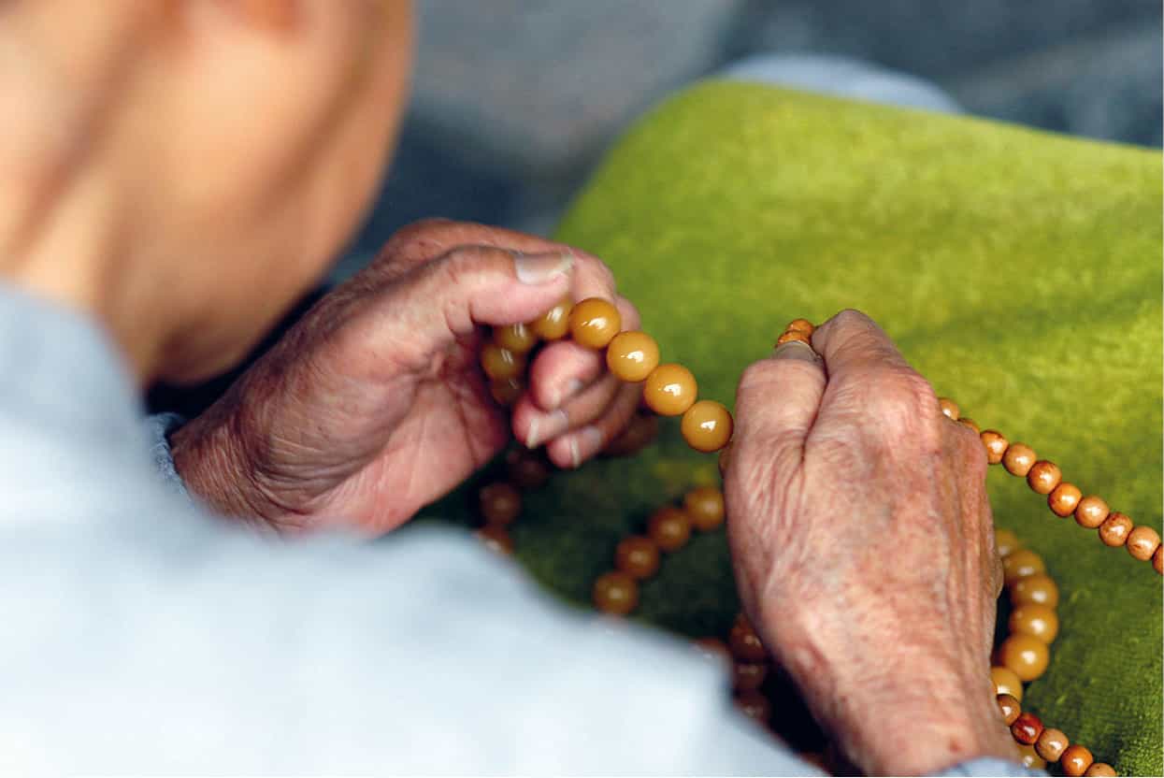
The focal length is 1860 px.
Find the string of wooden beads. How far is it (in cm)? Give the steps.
Location: (618, 360)
Edge pixels: (497, 327), (730, 413)
Apparent size = √((730 − 497)² + (413 − 327)²) = 248 px
Real size ≈ 8.0 cm
Distance = focal length × real size / apparent size = 1860 × 8.0 / 248 = 60.0 cm
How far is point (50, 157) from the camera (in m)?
0.460
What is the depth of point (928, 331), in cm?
71.9
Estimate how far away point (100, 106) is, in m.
0.463
